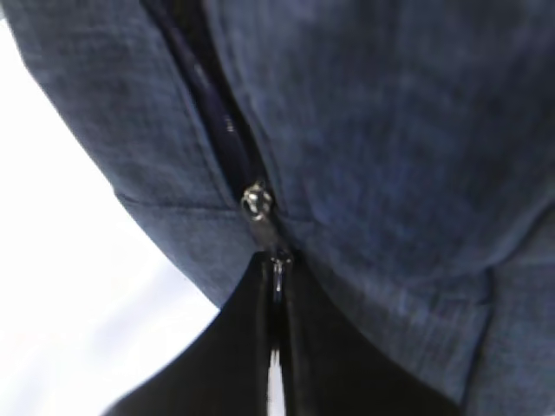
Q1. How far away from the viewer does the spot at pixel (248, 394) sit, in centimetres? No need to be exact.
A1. 6 centimetres.

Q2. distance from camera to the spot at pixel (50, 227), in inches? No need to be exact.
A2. 10 inches.

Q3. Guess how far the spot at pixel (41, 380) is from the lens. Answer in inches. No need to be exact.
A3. 8 inches.

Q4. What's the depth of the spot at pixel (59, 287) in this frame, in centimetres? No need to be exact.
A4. 23 centimetres.

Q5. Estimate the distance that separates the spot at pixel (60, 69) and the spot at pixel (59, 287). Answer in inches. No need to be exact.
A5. 7 inches.

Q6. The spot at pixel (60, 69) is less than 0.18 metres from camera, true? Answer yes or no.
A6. Yes.

